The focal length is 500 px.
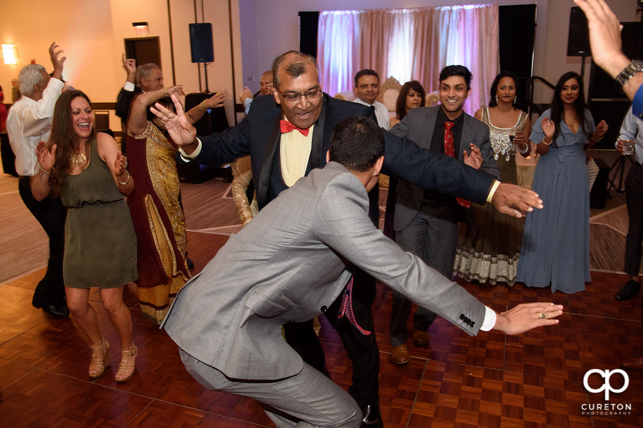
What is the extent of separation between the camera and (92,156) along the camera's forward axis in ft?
8.73

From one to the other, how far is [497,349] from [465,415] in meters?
0.71

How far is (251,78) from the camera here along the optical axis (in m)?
9.70

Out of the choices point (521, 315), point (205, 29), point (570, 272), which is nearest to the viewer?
point (521, 315)

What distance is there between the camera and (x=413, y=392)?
2627 mm

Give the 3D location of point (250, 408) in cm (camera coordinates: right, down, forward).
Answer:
(-36, 99, 253)

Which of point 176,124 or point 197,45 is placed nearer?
point 176,124

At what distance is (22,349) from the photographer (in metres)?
3.11

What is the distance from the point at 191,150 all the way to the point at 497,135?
102 inches

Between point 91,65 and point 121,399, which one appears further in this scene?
point 91,65

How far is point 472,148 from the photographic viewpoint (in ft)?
7.72

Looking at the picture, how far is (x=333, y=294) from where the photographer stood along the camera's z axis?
1643mm

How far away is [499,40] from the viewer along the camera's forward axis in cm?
873

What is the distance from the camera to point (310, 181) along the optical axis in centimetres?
145

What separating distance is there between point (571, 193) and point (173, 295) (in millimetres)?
3013

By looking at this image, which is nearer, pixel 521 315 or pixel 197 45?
pixel 521 315

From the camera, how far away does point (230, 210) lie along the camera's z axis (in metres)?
6.38

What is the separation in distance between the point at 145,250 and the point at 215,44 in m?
6.67

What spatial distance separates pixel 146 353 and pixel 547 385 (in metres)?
2.33

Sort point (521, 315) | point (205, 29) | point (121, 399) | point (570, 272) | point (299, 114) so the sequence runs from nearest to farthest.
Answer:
point (521, 315), point (299, 114), point (121, 399), point (570, 272), point (205, 29)

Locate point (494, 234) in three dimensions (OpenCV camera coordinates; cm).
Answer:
(138, 17, 397)

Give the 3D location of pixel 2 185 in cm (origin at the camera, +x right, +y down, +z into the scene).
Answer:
(-533, -48, 830)

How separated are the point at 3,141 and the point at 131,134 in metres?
6.64
